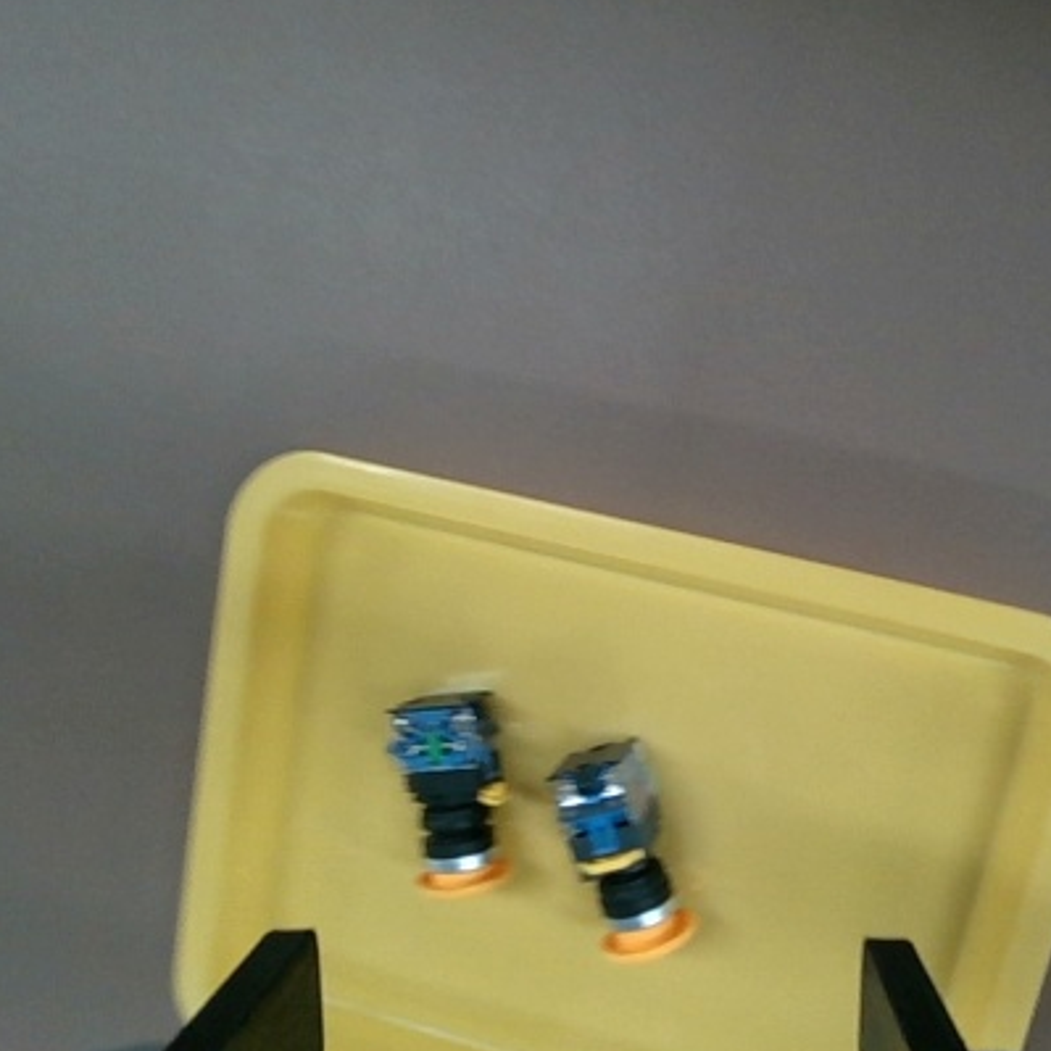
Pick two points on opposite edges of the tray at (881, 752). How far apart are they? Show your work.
True size ≈ 33.2 cm
Opposite edges: (202, 765), (1050, 955)
Size in pixels = sqrt((1050 - 202)^2 + (955 - 765)^2) = 869 px
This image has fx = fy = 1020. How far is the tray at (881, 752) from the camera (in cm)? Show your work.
Distance from the camera = focal length * true size / size in pixels = 1020 * 33.2 / 869 = 39.0 cm
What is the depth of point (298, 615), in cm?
41.6
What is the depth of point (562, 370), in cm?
38.7
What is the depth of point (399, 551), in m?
0.408
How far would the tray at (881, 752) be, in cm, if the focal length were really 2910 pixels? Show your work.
Distance from the camera = focal length * true size / size in pixels = 2910 * 33.2 / 869 = 111.2 cm
